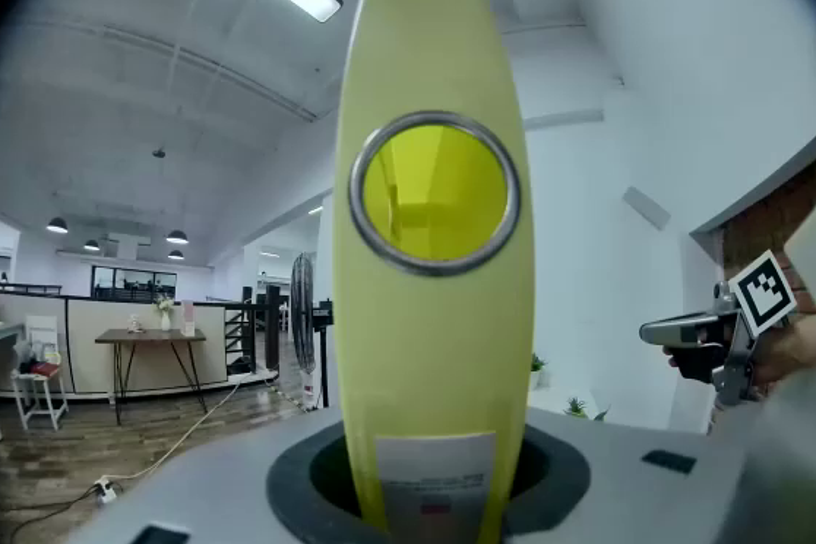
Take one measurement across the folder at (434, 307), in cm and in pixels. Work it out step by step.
Physical size ≈ 5.9 cm
Edge pixels: (335, 307), (533, 307)
Size in pixels = 533 - 335 = 198 px
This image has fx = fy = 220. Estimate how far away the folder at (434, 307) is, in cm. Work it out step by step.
Distance = focal length · physical size / size in pixels = 220 · 5.9 / 198 = 6.6 cm
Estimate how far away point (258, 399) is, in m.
1.904
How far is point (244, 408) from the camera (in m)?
1.664
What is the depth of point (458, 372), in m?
0.062
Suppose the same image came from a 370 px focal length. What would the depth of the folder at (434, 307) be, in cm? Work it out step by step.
Distance = focal length · physical size / size in pixels = 370 · 5.9 / 198 = 11.0 cm
